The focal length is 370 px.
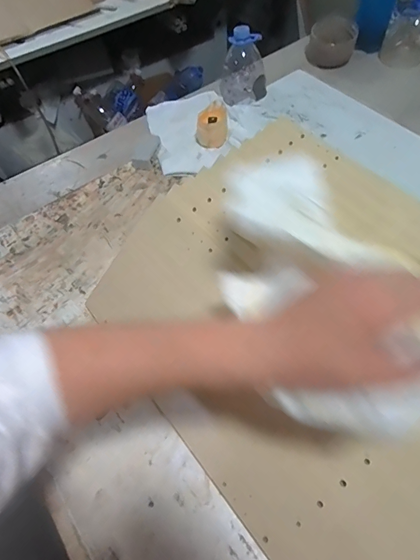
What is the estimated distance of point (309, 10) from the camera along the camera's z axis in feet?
4.538

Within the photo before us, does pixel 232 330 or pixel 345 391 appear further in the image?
pixel 232 330

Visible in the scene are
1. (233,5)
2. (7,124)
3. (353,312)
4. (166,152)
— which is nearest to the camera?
(353,312)

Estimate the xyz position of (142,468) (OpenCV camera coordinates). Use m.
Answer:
(-0.079, 0.220, 0.429)

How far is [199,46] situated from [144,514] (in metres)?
1.892

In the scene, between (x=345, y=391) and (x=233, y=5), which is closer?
(x=345, y=391)

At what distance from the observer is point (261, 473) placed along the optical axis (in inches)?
15.08

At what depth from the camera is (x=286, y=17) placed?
57.66 inches

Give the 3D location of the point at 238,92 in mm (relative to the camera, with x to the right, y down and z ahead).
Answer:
(62, -410, 806)

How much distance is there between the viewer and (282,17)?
1468 mm

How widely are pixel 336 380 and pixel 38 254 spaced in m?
0.536

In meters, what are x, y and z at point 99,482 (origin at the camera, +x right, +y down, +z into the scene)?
(-0.127, 0.232, 0.423)

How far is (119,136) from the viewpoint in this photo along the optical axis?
0.774 metres

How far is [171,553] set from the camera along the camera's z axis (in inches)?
15.17

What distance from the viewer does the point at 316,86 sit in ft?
2.717

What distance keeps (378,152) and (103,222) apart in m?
0.532

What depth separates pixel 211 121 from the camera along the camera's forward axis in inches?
25.73

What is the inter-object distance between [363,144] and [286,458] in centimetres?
60.8

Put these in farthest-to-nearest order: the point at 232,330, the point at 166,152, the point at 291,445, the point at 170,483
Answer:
the point at 166,152, the point at 170,483, the point at 291,445, the point at 232,330

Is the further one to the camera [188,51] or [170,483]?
[188,51]

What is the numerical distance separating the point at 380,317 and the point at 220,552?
1.062ft

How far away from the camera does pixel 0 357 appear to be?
257 mm

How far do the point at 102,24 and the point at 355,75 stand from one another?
0.783 m
